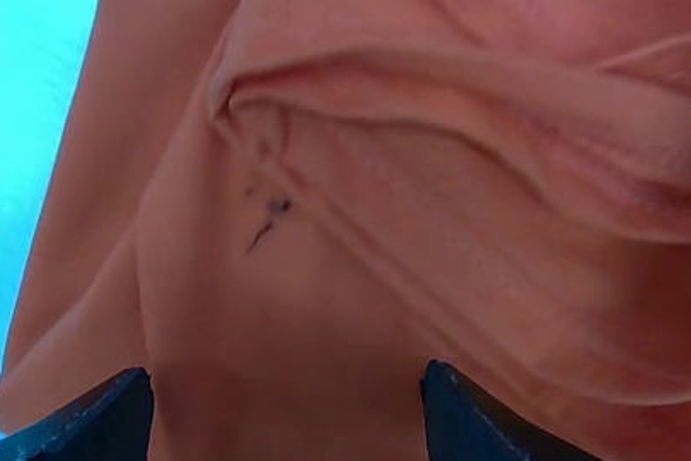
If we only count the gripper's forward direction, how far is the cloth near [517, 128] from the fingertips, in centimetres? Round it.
3 centimetres.
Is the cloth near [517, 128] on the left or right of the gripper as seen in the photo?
Right.
